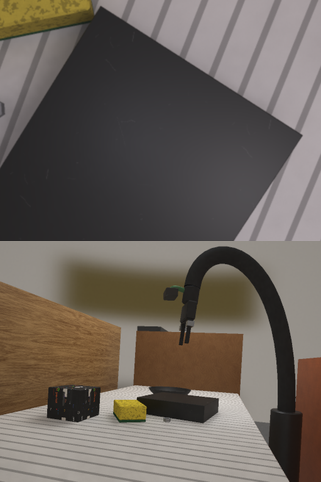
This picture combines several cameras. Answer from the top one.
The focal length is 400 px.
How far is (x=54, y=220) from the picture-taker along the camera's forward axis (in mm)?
291

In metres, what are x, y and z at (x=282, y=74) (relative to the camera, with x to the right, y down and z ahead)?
(0.103, -0.039, 0.347)

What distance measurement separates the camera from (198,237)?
0.297 metres

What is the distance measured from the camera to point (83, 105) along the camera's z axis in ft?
0.960

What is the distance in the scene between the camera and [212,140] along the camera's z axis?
0.978 ft

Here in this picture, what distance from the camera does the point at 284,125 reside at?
301 mm

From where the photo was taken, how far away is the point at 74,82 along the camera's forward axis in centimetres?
29.2

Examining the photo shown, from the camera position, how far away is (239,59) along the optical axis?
1.132 ft

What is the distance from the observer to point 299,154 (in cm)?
34.8

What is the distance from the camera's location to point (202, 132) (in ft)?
0.977
